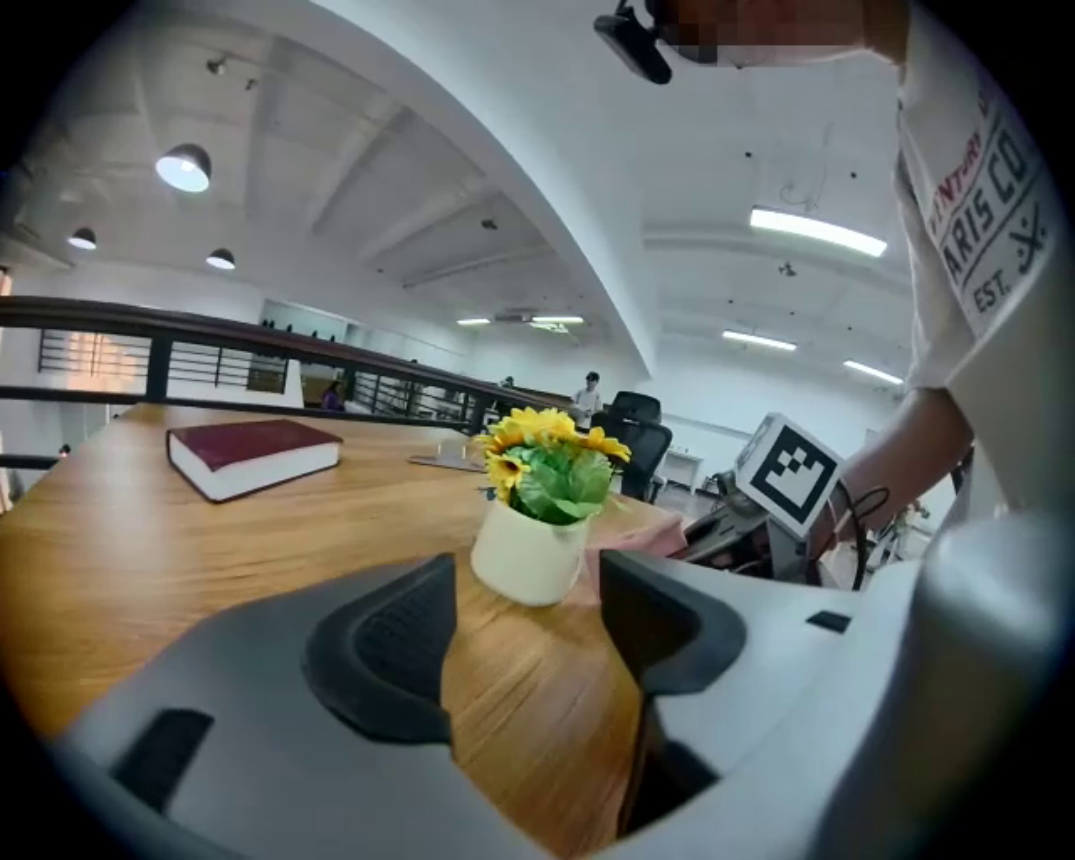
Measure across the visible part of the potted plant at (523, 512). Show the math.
Real span ~ 17.5 cm
Opposite edges: (491, 586), (566, 416)
Span in pixels = sqrt((566 - 491)**2 + (586 - 416)**2) = 186 px
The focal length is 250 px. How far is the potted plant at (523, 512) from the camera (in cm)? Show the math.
Depth = focal length * real span / span in pixels = 250 * 17.5 / 186 = 23.5 cm
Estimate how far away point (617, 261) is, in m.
2.386
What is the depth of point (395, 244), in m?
3.561
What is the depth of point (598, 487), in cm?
22.4
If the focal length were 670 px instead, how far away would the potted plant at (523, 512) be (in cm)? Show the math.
Depth = focal length * real span / span in pixels = 670 * 17.5 / 186 = 63.0 cm
